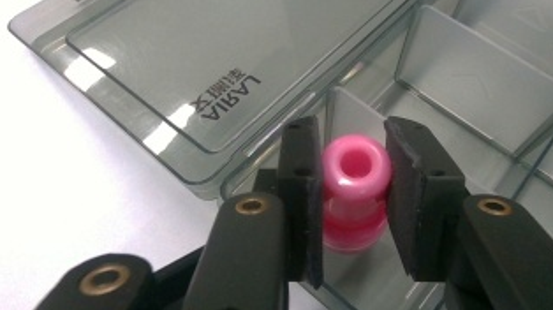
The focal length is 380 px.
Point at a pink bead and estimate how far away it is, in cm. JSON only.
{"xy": [354, 155], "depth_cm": 10.8}
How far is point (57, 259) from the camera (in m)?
0.137
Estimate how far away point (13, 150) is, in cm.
15.4
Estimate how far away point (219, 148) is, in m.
0.157
